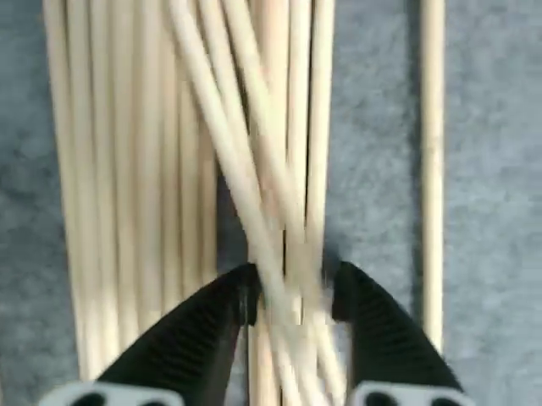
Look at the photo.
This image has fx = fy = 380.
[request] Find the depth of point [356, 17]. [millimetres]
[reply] 112 millimetres.
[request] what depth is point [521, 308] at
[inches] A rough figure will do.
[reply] 5 inches.
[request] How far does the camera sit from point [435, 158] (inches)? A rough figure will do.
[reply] 5 inches.
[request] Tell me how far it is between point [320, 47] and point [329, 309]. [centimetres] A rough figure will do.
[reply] 8 centimetres.
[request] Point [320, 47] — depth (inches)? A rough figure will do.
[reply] 4 inches.
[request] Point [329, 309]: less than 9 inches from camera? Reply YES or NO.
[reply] YES.
